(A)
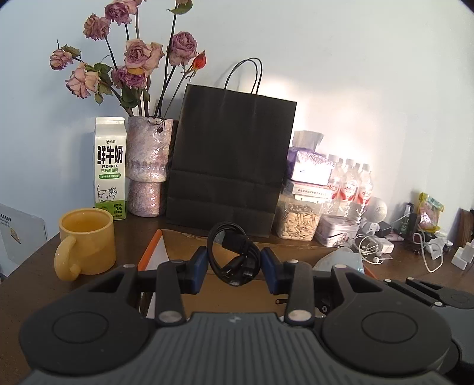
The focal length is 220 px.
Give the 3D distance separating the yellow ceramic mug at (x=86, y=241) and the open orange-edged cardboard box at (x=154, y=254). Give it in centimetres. about 10.4 cm
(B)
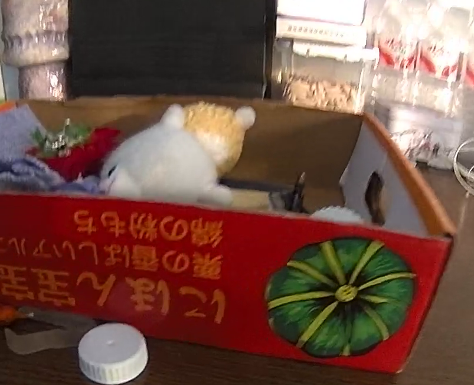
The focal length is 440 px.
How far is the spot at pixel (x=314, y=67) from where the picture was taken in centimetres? about 50.6 cm
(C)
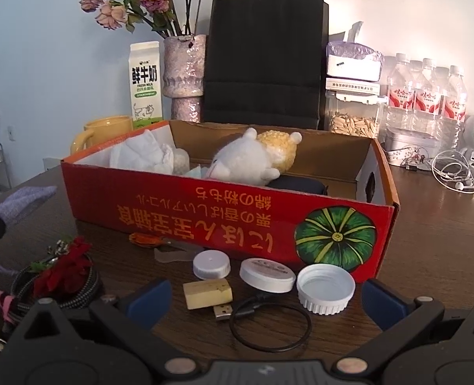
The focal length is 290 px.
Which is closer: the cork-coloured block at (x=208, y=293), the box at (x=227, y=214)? the cork-coloured block
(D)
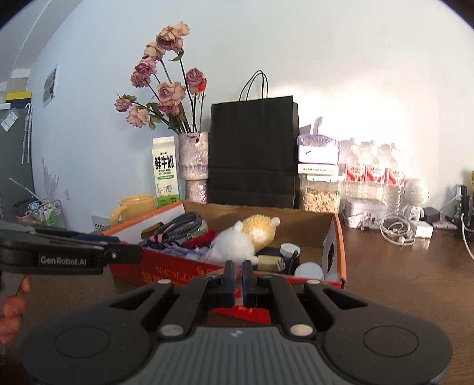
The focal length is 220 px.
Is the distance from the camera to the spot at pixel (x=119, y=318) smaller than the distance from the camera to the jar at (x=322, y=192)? yes
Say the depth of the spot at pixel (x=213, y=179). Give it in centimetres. about 65.1 cm
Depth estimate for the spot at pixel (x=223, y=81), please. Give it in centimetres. about 65.7 cm
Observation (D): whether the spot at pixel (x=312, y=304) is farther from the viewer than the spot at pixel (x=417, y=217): no
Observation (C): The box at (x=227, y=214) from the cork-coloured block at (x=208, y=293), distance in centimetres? about 6.4 cm
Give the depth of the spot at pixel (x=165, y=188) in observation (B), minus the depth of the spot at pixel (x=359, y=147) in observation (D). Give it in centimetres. -33.8 cm
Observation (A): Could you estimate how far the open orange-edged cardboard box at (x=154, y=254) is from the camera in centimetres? about 27.4 cm
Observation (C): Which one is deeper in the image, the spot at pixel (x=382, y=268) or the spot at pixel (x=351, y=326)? the spot at pixel (x=382, y=268)
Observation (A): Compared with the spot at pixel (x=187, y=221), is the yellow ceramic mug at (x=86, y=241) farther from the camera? no
